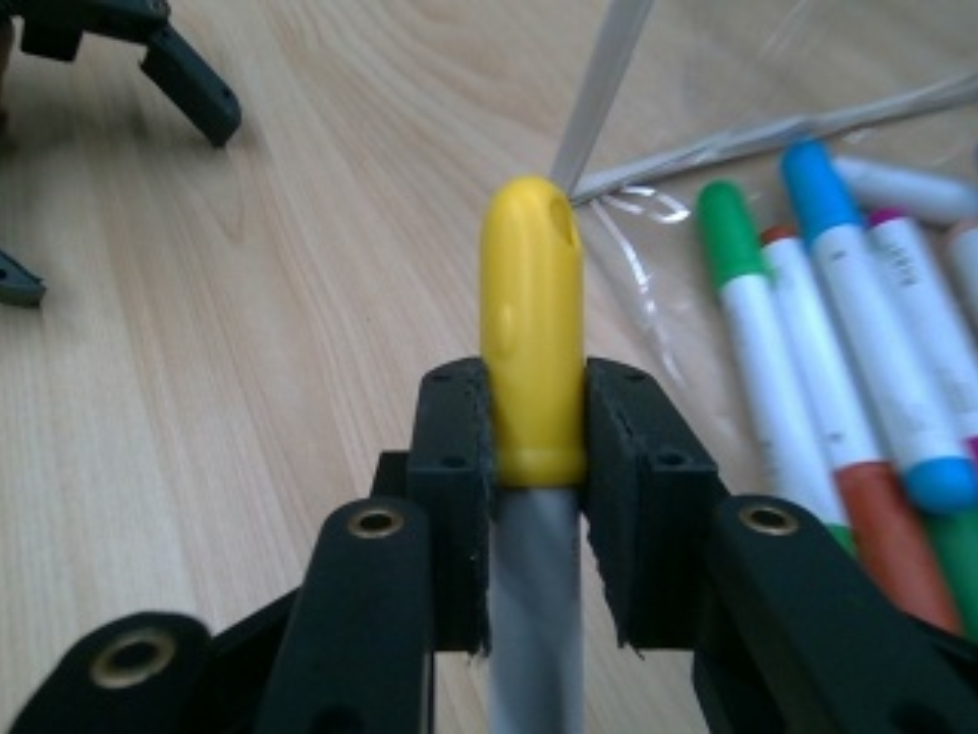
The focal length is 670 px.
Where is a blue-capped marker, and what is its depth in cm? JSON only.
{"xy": [930, 460], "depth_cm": 15.9}
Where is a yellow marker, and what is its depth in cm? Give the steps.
Position in the image: (530, 252)
Endpoints: (529, 178), (534, 487)
Size in the image = sqrt((534 - 529)^2 + (487 - 178)^2) = 309 px
True size: about 5.1 cm
Depth = focal length * true size / size in the image = 670 * 5.1 / 309 = 11.1 cm
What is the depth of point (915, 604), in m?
0.147
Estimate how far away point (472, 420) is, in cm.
8.6
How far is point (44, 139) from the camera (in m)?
0.267
